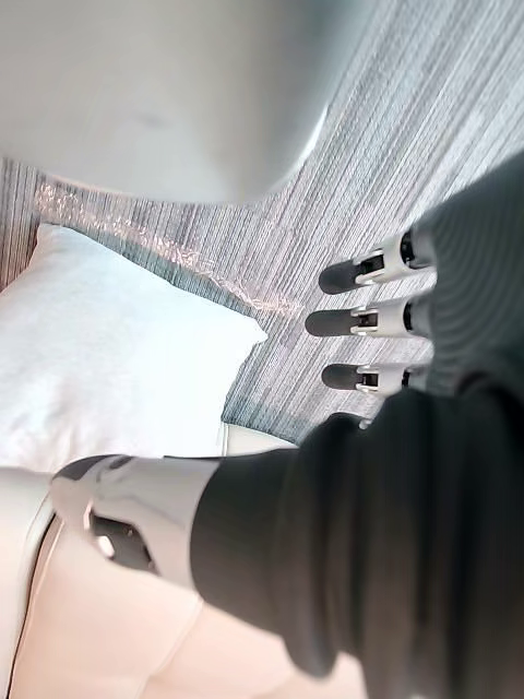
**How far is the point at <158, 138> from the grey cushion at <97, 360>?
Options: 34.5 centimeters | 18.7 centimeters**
34.5 centimeters

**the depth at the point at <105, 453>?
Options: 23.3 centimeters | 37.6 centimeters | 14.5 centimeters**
37.6 centimeters

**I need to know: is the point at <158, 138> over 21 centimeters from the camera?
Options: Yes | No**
No

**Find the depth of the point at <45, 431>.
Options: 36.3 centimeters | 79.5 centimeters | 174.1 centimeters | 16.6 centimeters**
36.3 centimeters

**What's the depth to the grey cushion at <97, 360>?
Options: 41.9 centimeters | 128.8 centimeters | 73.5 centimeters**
41.9 centimeters

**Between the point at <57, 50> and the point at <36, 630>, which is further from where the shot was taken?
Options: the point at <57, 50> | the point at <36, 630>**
the point at <36, 630>

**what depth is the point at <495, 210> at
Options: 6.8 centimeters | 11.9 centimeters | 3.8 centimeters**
6.8 centimeters

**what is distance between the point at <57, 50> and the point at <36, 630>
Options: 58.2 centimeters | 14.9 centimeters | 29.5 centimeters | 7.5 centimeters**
58.2 centimeters

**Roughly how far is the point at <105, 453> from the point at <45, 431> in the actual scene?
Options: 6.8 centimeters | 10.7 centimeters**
6.8 centimeters

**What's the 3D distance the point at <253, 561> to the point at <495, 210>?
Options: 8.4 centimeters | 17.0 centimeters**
8.4 centimeters

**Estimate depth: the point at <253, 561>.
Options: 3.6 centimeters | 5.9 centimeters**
5.9 centimeters

